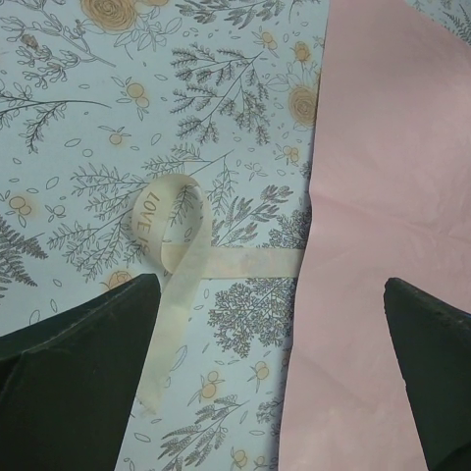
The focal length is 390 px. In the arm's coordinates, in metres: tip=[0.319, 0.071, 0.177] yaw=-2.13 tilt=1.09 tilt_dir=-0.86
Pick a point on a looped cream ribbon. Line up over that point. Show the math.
Looped cream ribbon: at (195, 260)
Where the gripper would land: (170, 287)
Offset right in the image ≈ 0.017 m
Offset up in the image ≈ 0.020 m
Image right, in the arm's axes = (cos(yaw), sin(yaw)) = (cos(-2.13), sin(-2.13)) = (-0.531, -0.848)
Image up, in the arm's axes = (-sin(yaw), cos(yaw)) = (0.848, -0.531)
Move = offset right · image right + offset up · image up = 0.017 · (-0.531, -0.848) + 0.020 · (0.848, -0.531) = (0.008, -0.025) m
Target = tip + move = (0.319, 0.071) + (0.008, -0.025) = (0.327, 0.046) m
Length of the move = √(0.008² + (-0.025)²) = 0.026 m
Lined up before the move (within 0.02 m)? 0.026 ≥ 0.02, so no
